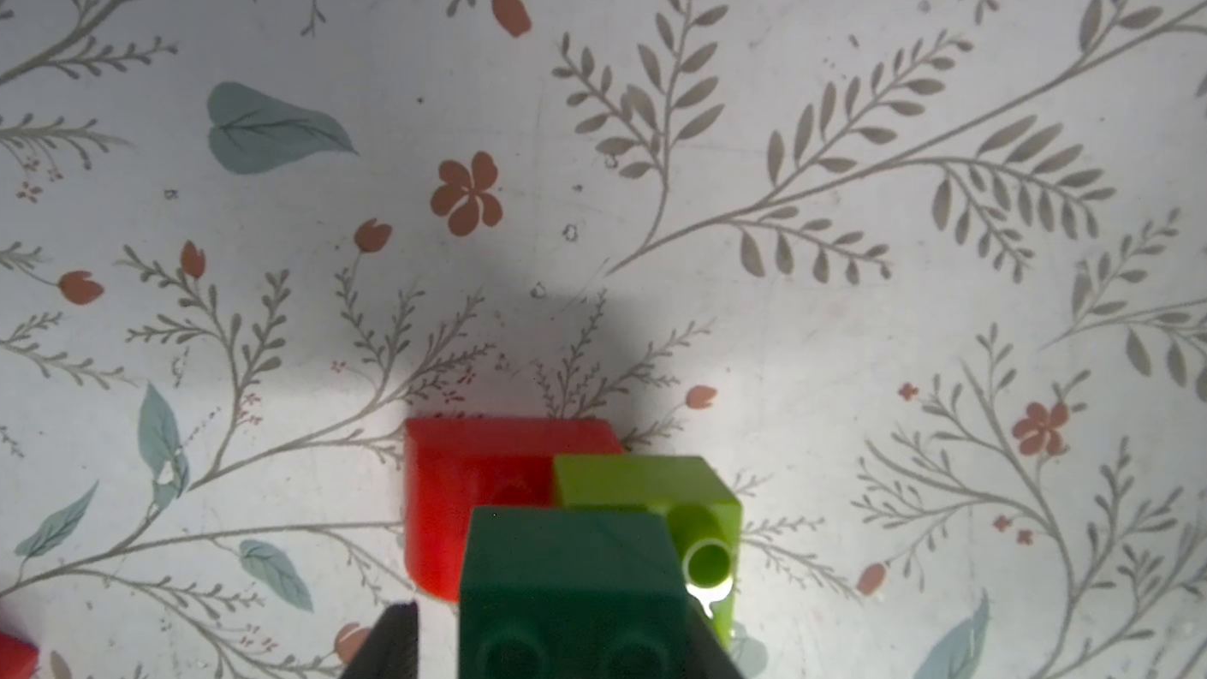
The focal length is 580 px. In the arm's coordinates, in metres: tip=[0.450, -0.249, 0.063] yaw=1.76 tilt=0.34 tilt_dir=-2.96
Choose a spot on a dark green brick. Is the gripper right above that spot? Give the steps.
Dark green brick: at (567, 649)
Going straight down, the gripper lands at: (533, 632)
Gap right in the picture ≈ 0.005 m
Gap up in the picture ≈ 0.008 m (as if seen from straight overhead; perspective puts the point's pixel below the landing spot)
Picture right, in the arm's axes = (cos(yaw), sin(yaw)) = (cos(1.76), sin(1.76)) = (-0.188, 0.982)
Picture up, in the arm's axes = (-sin(yaw), cos(yaw)) = (-0.982, -0.188)
Move = gap right × picture right + gap up × picture up = 0.005 × (-0.188, 0.982) + 0.008 × (-0.982, -0.188) = (-0.009, 0.003) m
Goal = tip + move = (0.450, -0.249) + (-0.009, 0.003) = (0.441, -0.246) m
Length of the move = √((-0.009)² + 0.003²) = 0.009 m
Lined up (within 0.02 m)? 0.009 < 0.02, so yes
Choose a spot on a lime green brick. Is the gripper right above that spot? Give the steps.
Lime green brick: at (639, 483)
Going straight down, the gripper lands at: (533, 632)
Gap right in the picture ≈ 0.019 m
Gap up in the picture ≈ 0.019 m
Picture right, in the arm's axes = (cos(yaw), sin(yaw)) = (cos(1.76), sin(1.76)) = (-0.188, 0.982)
Picture up, in the arm's axes = (-sin(yaw), cos(yaw)) = (-0.982, -0.188)
Move = gap right × picture right + gap up × picture up = 0.019 × (-0.188, 0.982) + 0.019 × (-0.982, -0.188) = (-0.022, 0.015) m
Goal = tip + move = (0.450, -0.249) + (-0.022, 0.015) = (0.428, -0.234) m
Length of the move = √((-0.022)² + 0.015²) = 0.027 m
Lined up (within 0.02 m)? 0.027 ≥ 0.02, so no
